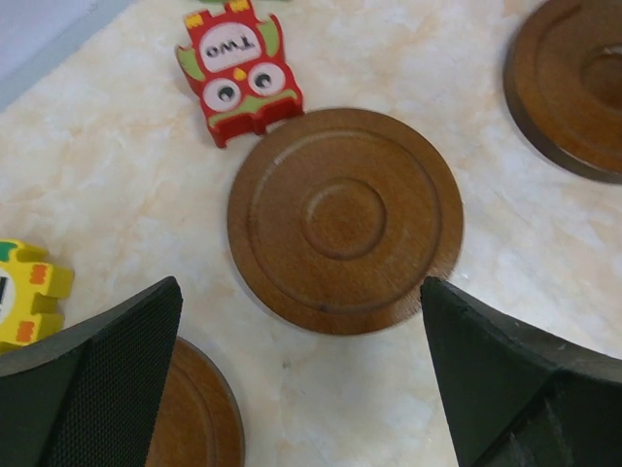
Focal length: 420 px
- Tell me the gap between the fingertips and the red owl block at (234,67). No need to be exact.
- 0.12 m.
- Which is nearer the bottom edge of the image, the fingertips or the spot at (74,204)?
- The fingertips.
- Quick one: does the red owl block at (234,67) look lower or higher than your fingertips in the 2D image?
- Higher.
